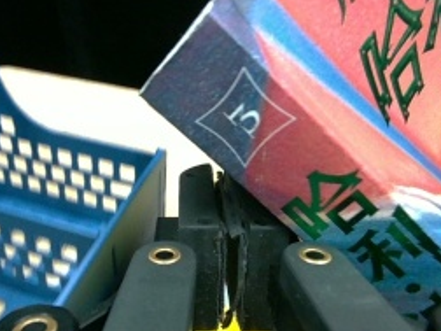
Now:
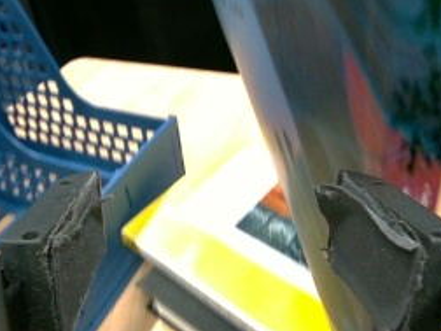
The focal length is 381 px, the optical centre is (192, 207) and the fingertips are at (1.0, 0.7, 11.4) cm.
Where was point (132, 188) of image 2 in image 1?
[118, 247]
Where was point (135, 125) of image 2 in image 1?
[105, 157]
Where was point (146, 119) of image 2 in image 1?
[124, 152]
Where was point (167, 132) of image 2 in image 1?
[155, 170]
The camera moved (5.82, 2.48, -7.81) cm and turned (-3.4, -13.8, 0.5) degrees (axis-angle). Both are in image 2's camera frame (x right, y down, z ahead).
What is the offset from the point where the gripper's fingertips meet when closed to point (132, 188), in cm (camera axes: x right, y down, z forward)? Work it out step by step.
Match in image 1: (118, 247)
Lens distortion: small
Corrected for the turn = (118, 247) rotated by (3.4, 13.8, -0.5) degrees = (211, 224)
Shift in x = 211 - 132 = 79 px
Pixels from centre = 211 - 192 = 19 px
Depth = (focal length · move right - pixels from centre · move ahead) / shift = (381 · 5.82 - 19 · (-7.81)) / 79 = (2217.42 - (-148.39)) / 79 = 2365.81 / 79 = 29.9 cm
Right of the camera = (x - centre x) · depth / focal length = (132 - 192) · 29.9 / 381 = -4.7 cm
Down from the camera = (y - centre y) · depth / focal length = (188 - 207) · 29.9 / 381 = -1.5 cm
Offset = (right, down, depth) - fingertips = (-4.7, -1.5, 29.9) - (1.0, 0.7, 11.4) = (-5.7, -2.2, 18.5) cm
If I closed now, would that point be between the fingertips? no
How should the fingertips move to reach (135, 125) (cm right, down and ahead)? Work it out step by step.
Match in image 1: (105, 157)
Lens distortion: small
Corrected for the turn = (105, 157) rotated by (3.4, 13.8, -0.5) degrees = (197, 136)
Shift in x = 197 - 135 = 62 px
Pixels from centre = 197 - 192 = 5 px
Depth = (focal length · move right - pixels from centre · move ahead) / shift = (381 · 5.82 - 5 · (-7.81)) / 62 = (2217.42 - (-39.05)) / 62 = 2256.47 / 62 = 36.4 cm
Right of the camera = (x - centre x) · depth / focal length = (135 - 192) · 36.4 / 381 = -5.4 cm
Down from the camera = (y - centre y) · depth / focal length = (125 - 207) · 36.4 / 381 = -7.8 cm
Offset = (right, down, depth) - fingertips = (-5.4, -7.8, 36.4) - (1.0, 0.7, 11.4) = (-6.4, -8.5, 25.0) cm
If I closed now, would that point be between the fingertips? no
